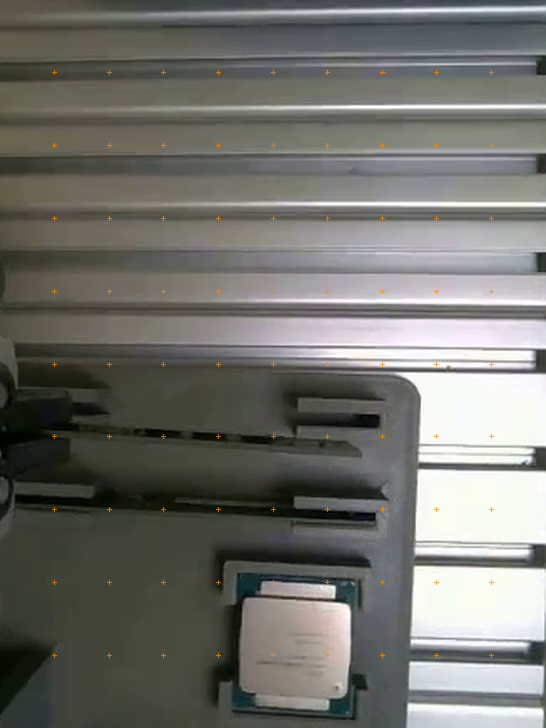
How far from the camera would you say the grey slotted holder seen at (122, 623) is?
260 millimetres

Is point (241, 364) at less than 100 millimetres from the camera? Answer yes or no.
no

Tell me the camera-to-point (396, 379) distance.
265 millimetres

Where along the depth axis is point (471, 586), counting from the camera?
271 millimetres

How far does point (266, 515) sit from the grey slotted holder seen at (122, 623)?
77 millimetres

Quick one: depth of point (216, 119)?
273 millimetres

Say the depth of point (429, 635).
270 millimetres

